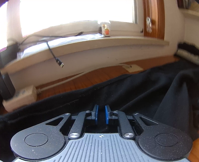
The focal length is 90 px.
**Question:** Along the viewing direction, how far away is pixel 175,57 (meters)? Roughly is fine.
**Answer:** approximately 0.56 meters

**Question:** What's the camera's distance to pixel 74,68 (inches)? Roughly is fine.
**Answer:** approximately 12 inches

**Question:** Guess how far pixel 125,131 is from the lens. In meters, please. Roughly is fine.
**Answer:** approximately 0.06 meters

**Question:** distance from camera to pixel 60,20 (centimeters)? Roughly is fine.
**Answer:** approximately 29 centimeters

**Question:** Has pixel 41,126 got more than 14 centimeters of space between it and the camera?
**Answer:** no

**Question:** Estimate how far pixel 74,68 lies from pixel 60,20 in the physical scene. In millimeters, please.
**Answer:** approximately 224 millimeters

